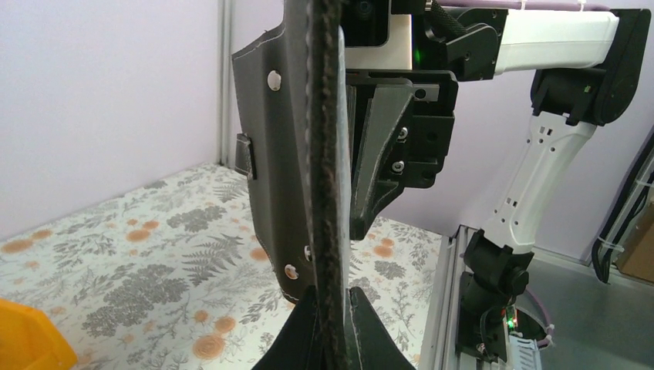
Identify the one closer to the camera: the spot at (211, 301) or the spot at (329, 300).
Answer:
The spot at (329, 300) is nearer.
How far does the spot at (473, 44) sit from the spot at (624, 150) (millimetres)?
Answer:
Around 639 millimeters.
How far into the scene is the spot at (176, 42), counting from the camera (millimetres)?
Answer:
About 787 millimeters.
